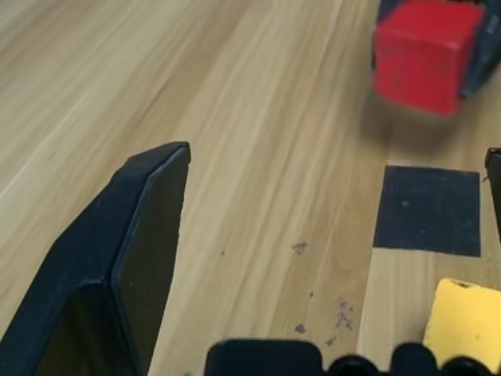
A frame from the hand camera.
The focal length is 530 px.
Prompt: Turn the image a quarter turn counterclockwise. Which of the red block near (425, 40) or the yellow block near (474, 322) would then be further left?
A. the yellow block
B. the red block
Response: B

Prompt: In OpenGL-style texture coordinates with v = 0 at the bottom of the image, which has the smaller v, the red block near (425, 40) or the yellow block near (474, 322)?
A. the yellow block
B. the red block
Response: A

